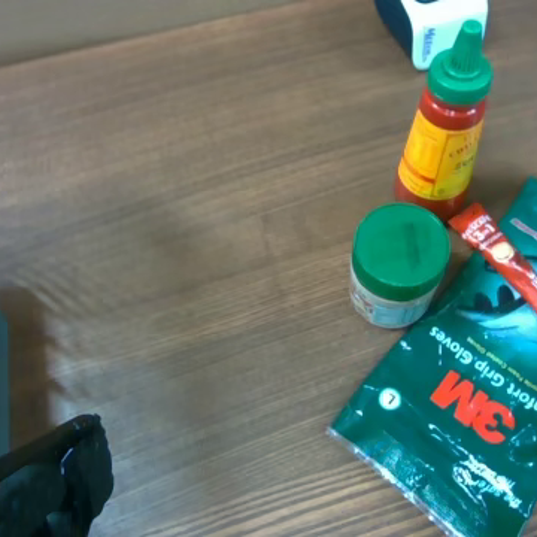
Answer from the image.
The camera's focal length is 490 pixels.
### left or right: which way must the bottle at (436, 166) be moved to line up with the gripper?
left

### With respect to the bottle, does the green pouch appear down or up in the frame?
down

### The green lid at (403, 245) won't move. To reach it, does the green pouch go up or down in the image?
up

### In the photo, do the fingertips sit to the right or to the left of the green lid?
left

